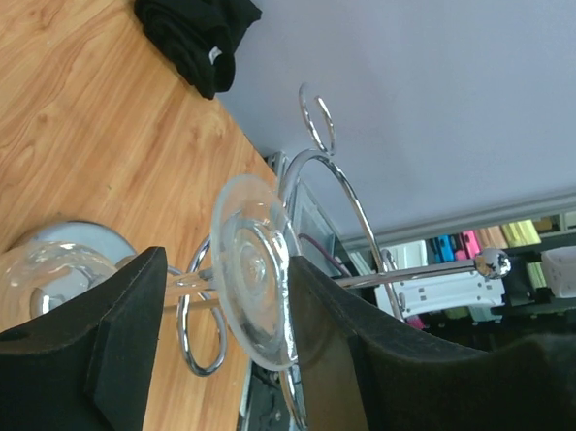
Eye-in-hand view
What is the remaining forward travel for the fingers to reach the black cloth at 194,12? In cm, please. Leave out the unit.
42.8
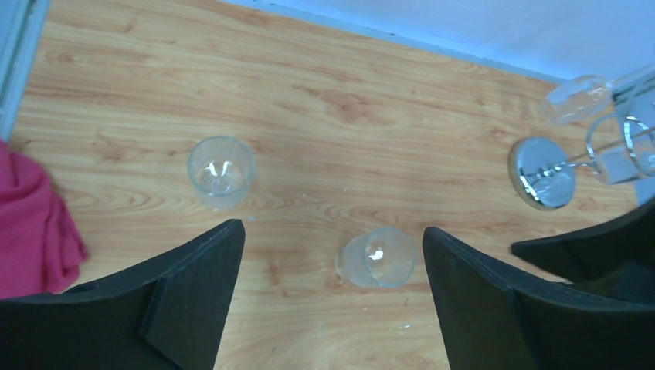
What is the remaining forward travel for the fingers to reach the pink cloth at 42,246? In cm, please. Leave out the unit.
8.9
